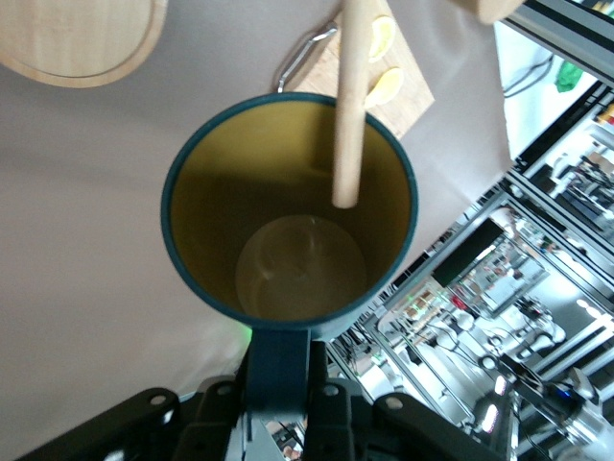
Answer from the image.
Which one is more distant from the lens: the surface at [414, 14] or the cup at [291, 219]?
The surface at [414, 14].
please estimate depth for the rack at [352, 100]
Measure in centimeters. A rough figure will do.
12 centimeters.
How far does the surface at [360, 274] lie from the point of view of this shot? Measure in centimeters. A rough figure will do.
18 centimeters.
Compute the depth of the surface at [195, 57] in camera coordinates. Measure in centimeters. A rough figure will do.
36 centimeters.
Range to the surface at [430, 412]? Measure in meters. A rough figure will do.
0.11 meters.
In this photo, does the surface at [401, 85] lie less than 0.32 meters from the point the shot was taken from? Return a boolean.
False
